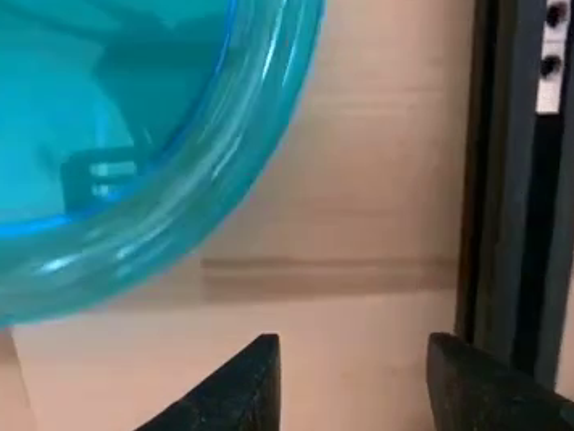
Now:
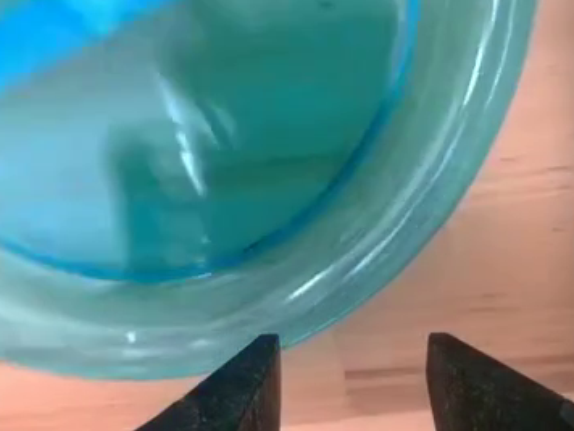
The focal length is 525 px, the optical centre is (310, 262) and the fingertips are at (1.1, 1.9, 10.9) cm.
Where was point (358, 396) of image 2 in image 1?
[215, 285]
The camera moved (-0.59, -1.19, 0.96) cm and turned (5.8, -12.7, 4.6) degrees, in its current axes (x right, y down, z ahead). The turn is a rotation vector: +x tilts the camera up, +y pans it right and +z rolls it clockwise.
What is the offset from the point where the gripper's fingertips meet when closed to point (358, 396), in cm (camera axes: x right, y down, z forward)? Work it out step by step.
Same point in image 1: (215, 285)
Lens distortion: small
Without the rotation = (215, 285) rotated by (-5.8, 12.7, -4.6) degrees = (336, 341)
Parallax in y = 341 - 396 = -55 px
Pixels from centre = 341 - 262 = 79 px
Depth = (focal length * move down - pixels from centre * move ahead) / parallax = (525 * (-1.19) - 79 * 0.96) / (-55) = (-624.75 - 75.84) / (-55) = -700.59 / (-55) = 12.7 cm
Right of the camera = (x - centre x) * depth / focal length = (358 - 310) * 12.7 / 525 = 1.2 cm
Down from the camera = (y - centre y) * depth / focal length = (396 - 262) * 12.7 / 525 = 3.2 cm
From the fingertips = (right, down, depth) - fingertips = (1.2, 3.2, 12.7) - (1.1, 1.9, 10.9) = (0.1, 1.3, 1.8) cm
Is that point where the fingertips would close? no
